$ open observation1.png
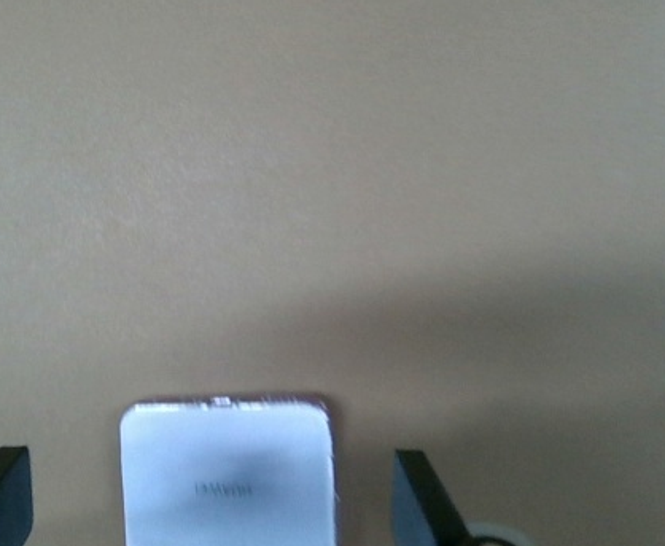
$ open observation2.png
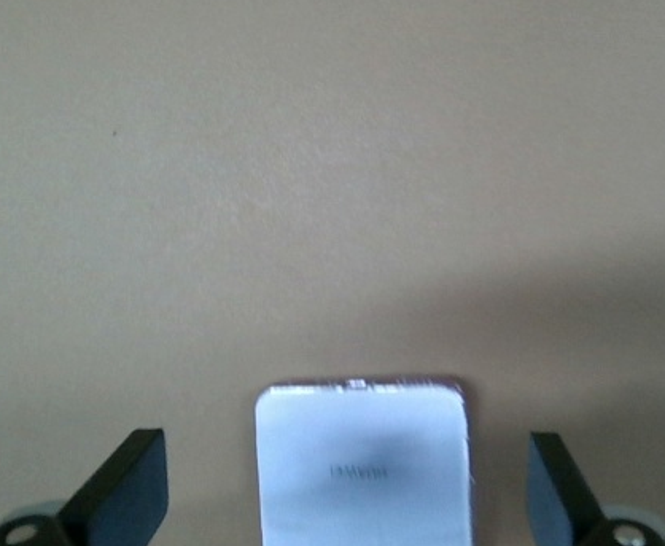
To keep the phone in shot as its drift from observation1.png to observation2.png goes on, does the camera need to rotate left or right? Right.
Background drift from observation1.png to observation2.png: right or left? Right.
